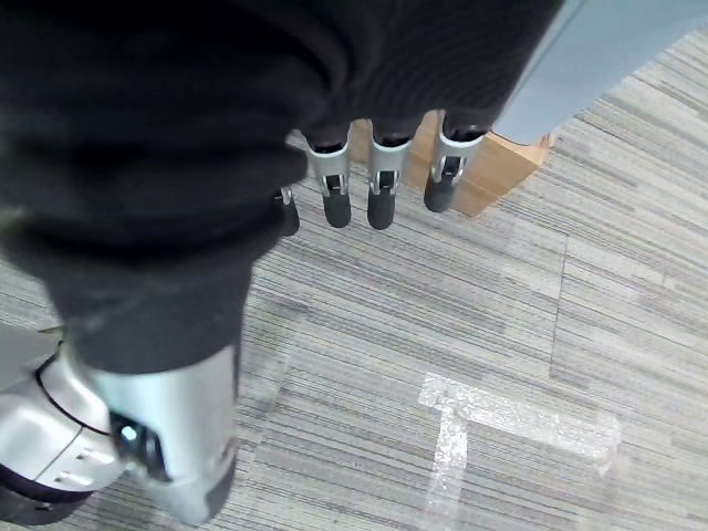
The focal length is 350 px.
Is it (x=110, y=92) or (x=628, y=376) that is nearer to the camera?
(x=110, y=92)

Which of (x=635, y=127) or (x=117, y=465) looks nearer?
(x=117, y=465)

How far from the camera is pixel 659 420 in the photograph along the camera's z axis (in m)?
0.612

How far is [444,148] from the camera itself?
0.139 m

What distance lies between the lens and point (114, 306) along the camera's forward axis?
5.6 centimetres

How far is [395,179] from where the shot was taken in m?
0.173

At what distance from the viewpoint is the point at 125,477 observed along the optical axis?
0.430 metres

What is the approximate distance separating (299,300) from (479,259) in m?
0.346

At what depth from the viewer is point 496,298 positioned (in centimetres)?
63.4

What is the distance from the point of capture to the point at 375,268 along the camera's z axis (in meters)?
0.612

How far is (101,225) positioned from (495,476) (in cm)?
64.7

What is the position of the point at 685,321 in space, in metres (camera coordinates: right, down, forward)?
(0.693, 0.077, 0.681)

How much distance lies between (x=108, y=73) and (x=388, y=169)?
0.135m

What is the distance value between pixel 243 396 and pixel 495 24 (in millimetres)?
522

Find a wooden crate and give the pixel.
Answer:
[497, 177]

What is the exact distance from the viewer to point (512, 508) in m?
0.533

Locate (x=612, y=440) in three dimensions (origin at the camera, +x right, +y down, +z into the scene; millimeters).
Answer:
(465, 265, 582)

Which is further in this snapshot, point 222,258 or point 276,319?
point 276,319
